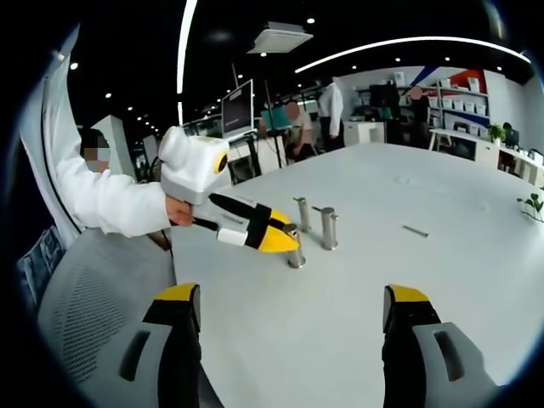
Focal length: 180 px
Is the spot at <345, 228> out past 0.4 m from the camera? No
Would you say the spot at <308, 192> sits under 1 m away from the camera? Yes
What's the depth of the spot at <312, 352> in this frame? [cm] 13.4 cm
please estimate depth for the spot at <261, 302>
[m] 0.203 m
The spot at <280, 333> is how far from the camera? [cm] 16.0 cm
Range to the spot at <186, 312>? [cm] 7.0 cm
